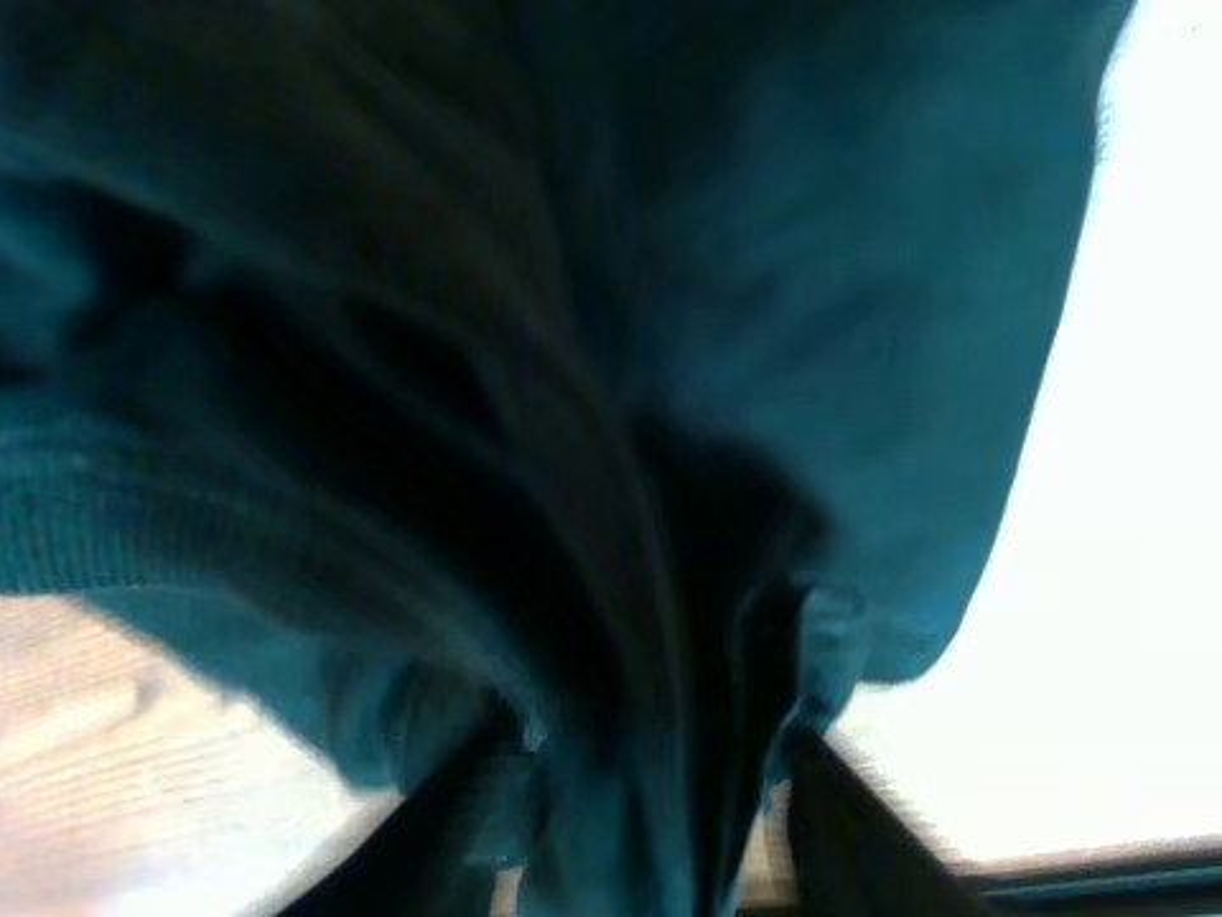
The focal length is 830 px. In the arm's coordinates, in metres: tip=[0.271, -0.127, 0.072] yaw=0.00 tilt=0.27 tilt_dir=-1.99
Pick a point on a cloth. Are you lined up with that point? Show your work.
Cloth: at (444, 334)
Spot straight below the gripper: (687, 454)
Error right in the picture ~ -0.039 m
Error up in the picture ~ 0.019 m
Picture right, in the arm's axes = (cos(yaw), sin(yaw)) = (cos(0.00), sin(0.00)) = (1.000, 0.000)
Picture up, in the arm's axes = (-sin(yaw), cos(yaw)) = (0.000, 1.000)
Move = error right * picture right + error up * picture up = -0.039 * (1.000, 0.000) + 0.019 * (0.000, 1.000) = (-0.039, 0.019) m
Target = tip + move = (0.271, -0.127) + (-0.039, 0.019) = (0.232, -0.108) m
Distance to move = sqrt((-0.039)**2 + 0.019**2) = 0.043 m
Lined up (within 0.02 m)? 0.043 >= 0.02, so no
